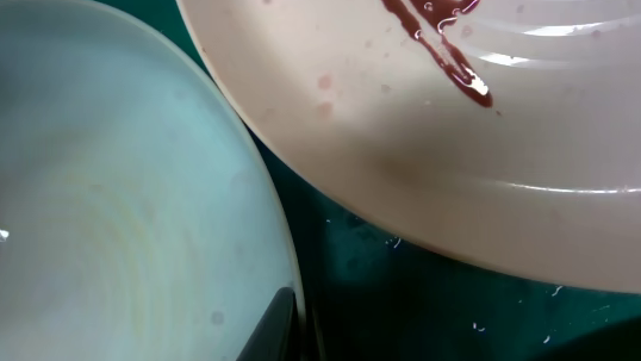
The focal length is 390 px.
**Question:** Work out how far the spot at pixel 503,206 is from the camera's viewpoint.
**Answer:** Looks like 8.6 cm.

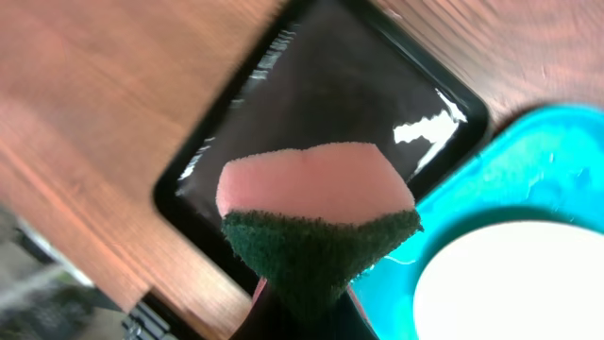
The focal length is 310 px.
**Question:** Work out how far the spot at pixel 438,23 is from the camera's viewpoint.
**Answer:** Looks like 24.9 cm.

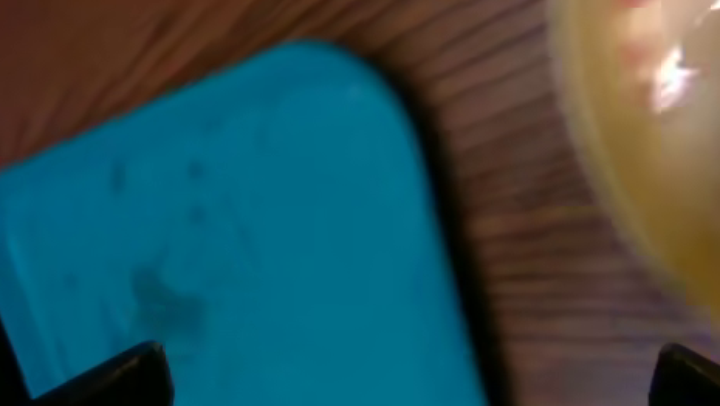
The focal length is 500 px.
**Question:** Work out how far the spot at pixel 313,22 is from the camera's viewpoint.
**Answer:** Looks like 18.7 cm.

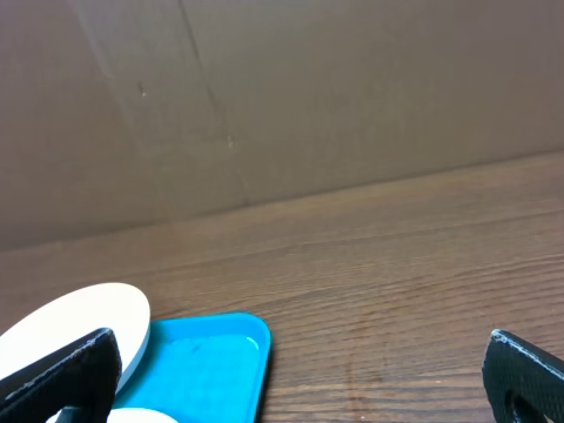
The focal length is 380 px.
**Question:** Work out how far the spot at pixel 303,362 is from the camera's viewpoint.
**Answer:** Looks like 32.5 cm.

